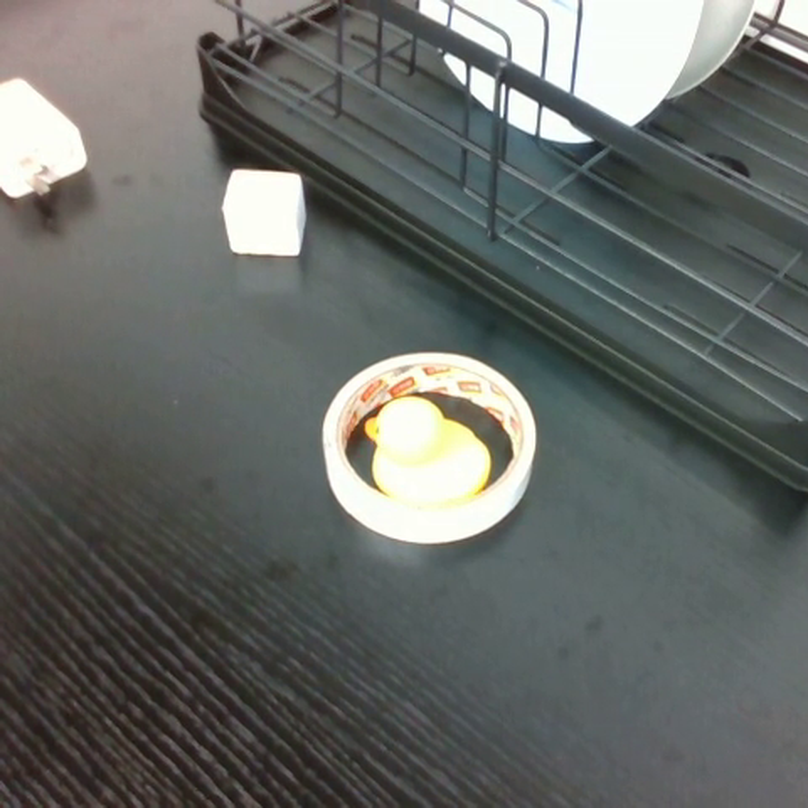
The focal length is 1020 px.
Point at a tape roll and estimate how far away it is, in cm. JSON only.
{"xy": [450, 374], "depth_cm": 48.7}
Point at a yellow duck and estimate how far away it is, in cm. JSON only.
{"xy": [431, 463], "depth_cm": 43.6}
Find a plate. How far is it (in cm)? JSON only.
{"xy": [633, 51], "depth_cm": 58.2}
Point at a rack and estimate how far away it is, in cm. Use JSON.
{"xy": [761, 253], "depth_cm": 56.9}
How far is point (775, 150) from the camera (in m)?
0.626
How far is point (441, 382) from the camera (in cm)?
49.0
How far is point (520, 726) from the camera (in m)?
0.394
